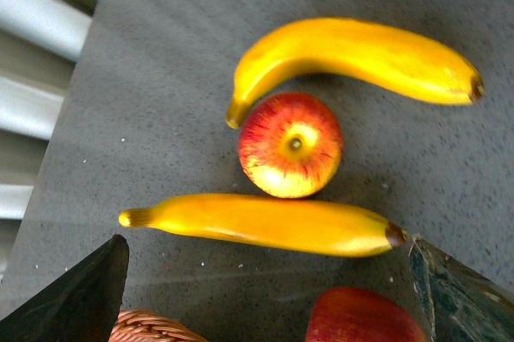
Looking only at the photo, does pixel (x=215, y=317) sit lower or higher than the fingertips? lower
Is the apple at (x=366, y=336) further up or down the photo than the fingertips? down
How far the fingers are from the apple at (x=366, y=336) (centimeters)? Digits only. 11.4
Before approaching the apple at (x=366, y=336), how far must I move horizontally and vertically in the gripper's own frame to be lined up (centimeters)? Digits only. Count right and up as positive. 5.9, -9.1
